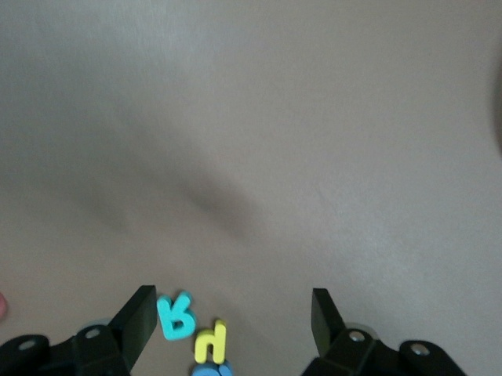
The vertical component of the teal letter at pixel (x=177, y=316)'s offset from the gripper axis, in the wrist image, is 0.04 meters down.
The lateral correction needed for the teal letter at pixel (x=177, y=316) is to the left.
Measured along the approach axis, the fingertips are short of the teal letter at pixel (x=177, y=316) by 0.06 meters.
